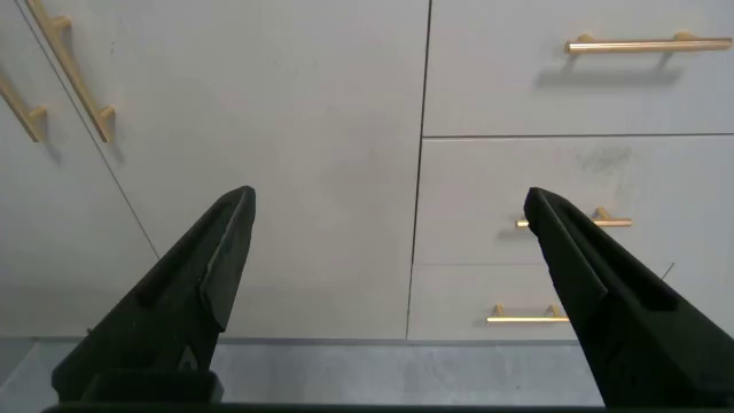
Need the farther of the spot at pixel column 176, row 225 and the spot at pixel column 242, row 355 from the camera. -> spot at pixel column 242, row 355
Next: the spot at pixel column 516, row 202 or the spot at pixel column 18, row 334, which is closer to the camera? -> spot at pixel column 516, row 202
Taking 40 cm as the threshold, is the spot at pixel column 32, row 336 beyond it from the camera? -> Yes.
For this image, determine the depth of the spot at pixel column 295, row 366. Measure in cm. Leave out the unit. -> 75.7
